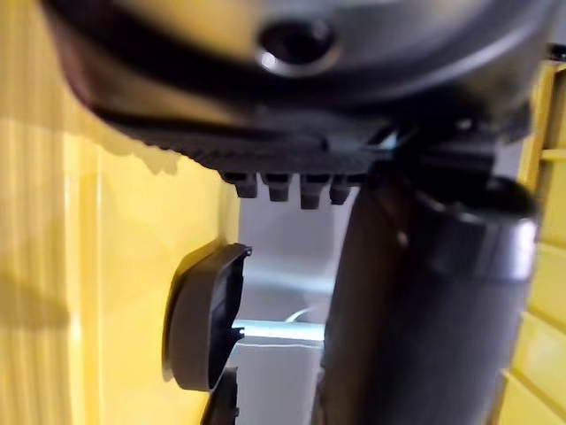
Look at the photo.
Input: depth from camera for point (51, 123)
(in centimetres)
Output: I'd estimate 11.5 cm.
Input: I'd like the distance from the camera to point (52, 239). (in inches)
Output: Estimated at 4.7 in.
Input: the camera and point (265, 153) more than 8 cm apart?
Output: no
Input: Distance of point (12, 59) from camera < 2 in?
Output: no
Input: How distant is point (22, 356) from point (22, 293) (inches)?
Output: My estimate is 1.4 in.
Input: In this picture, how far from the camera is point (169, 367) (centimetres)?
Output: Roughly 27.0 cm from the viewpoint.
